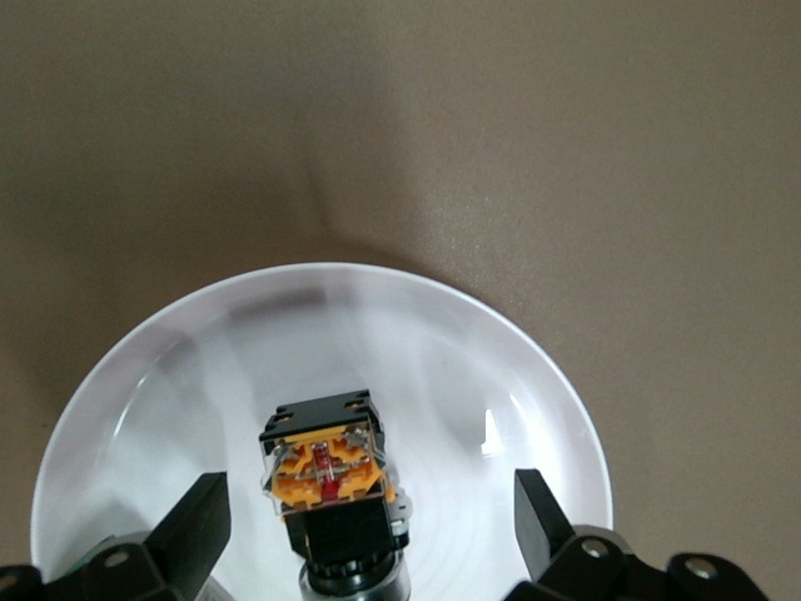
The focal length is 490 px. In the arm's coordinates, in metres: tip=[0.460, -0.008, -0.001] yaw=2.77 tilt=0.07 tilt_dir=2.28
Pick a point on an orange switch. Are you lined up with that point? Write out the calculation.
Orange switch: pixel (327, 482)
Where the gripper would land: (371, 478)
Offset right in the picture ≈ -0.013 m
Offset up in the picture ≈ 0.010 m
Picture right, in the arm's axes = (cos(yaw), sin(yaw)) = (cos(2.77), sin(2.77)) = (-0.932, 0.363)
Picture up, in the arm's axes = (-sin(yaw), cos(yaw)) = (-0.363, -0.932)
Move = offset right × picture right + offset up × picture up = -0.013 × (-0.932, 0.363) + 0.010 × (-0.363, -0.932) = (0.008, -0.014) m
Goal = tip + move = (0.460, -0.008) + (0.008, -0.014) = (0.468, -0.022) m
Length of the move = √(0.008² + (-0.014)²) = 0.016 m
Lined up (within 0.02 m)? 0.016 < 0.02, so yes
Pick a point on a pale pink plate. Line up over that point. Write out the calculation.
Pale pink plate: pixel (152, 412)
Where the gripper would land: (371, 478)
Offset right in the picture ≈ -0.072 m
Offset up in the picture ≈ 0.025 m
Picture right, in the arm's axes = (cos(yaw), sin(yaw)) = (cos(2.77), sin(2.77)) = (-0.932, 0.363)
Picture up, in the arm's axes = (-sin(yaw), cos(yaw)) = (-0.363, -0.932)
Move = offset right × picture right + offset up × picture up = -0.072 × (-0.932, 0.363) + 0.025 × (-0.363, -0.932) = (0.058, -0.049) m
Goal = tip + move = (0.460, -0.008) + (0.058, -0.049) = (0.518, -0.057) m
Length of the move = √(0.058² + (-0.049)²) = 0.076 m
Lined up before the move (within 0.02 m)? 0.076 ≥ 0.02, so no
